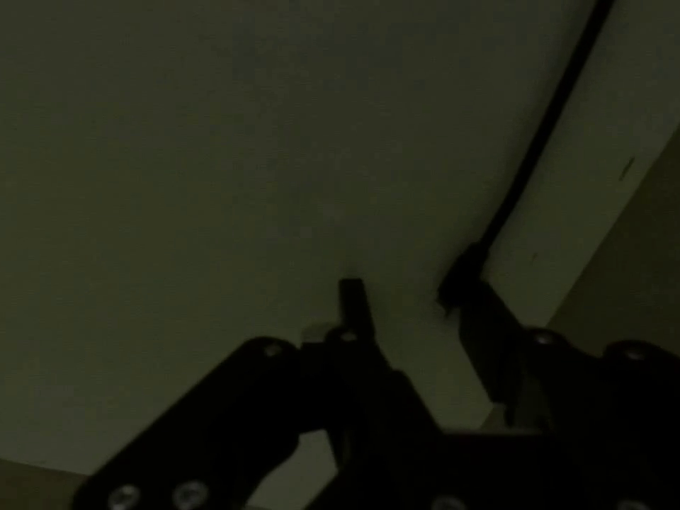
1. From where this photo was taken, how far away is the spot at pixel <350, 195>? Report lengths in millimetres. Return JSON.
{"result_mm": 155}
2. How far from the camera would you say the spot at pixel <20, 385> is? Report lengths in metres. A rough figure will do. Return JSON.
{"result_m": 0.21}
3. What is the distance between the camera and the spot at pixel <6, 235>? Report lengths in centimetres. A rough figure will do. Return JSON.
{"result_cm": 17}
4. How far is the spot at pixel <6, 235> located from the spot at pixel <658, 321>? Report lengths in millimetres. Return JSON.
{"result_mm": 218}
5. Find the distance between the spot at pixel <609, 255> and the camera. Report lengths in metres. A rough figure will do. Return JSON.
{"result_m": 0.16}
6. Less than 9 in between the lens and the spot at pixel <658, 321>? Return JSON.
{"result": true}
